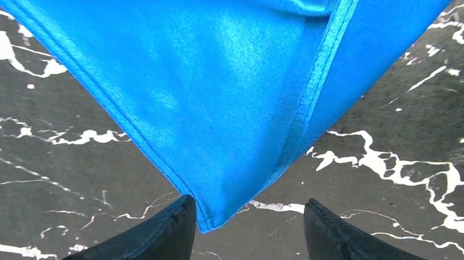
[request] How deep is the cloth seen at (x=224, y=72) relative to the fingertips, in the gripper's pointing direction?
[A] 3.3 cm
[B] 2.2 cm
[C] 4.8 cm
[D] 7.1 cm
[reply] C
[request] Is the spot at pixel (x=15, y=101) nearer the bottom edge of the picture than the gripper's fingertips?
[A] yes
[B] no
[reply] B
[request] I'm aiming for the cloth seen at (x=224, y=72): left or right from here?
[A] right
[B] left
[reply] B
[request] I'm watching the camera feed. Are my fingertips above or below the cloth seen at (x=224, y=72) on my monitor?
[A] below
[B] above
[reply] A
